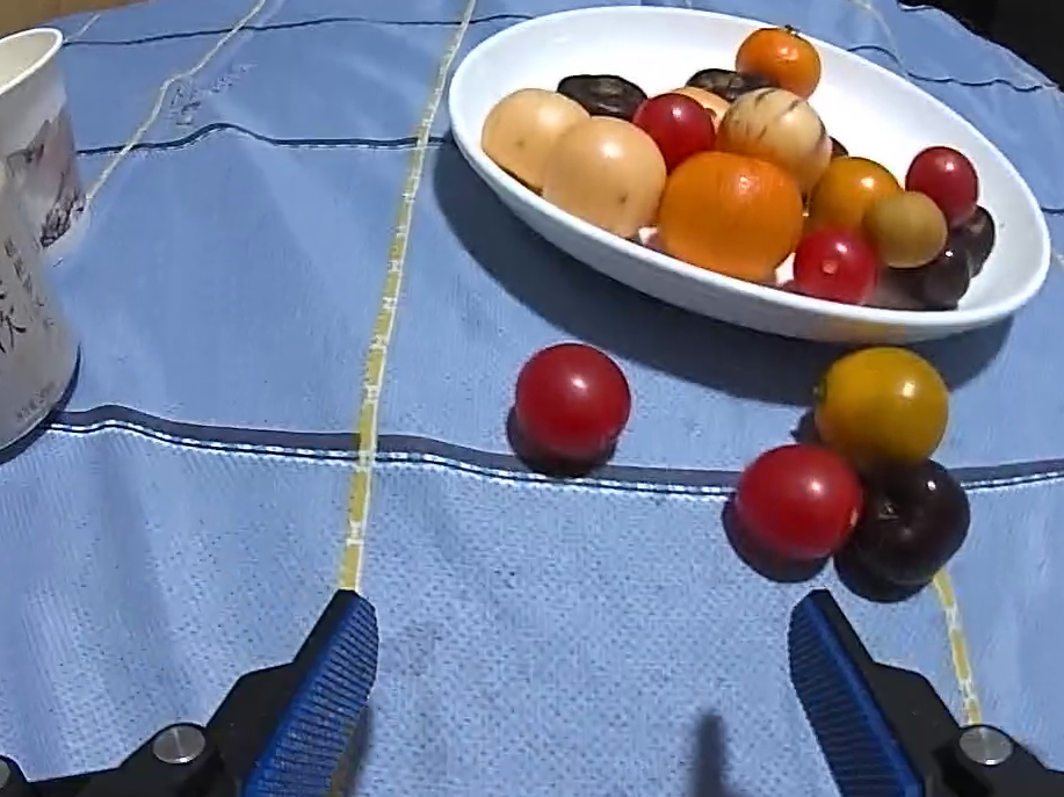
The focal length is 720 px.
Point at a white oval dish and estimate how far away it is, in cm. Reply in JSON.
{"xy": [997, 308], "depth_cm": 19.8}
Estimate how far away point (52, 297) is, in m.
0.174
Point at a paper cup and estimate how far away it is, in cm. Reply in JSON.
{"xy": [11, 113], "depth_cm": 16.7}
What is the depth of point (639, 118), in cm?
22.7
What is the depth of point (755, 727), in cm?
15.0
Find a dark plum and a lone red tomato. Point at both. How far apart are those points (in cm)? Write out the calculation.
Dark plum: at (912, 524), depth ≈ 16.0 cm
Lone red tomato: at (572, 396), depth ≈ 17.5 cm
Difference in the image plane ≈ 8.9 cm
Depth difference = 17.5 − 16.0 = 1.5 cm
Distance = √(difference in the image plane² + depth difference²) = √(8.9² + 1.5²) = 9.0 cm
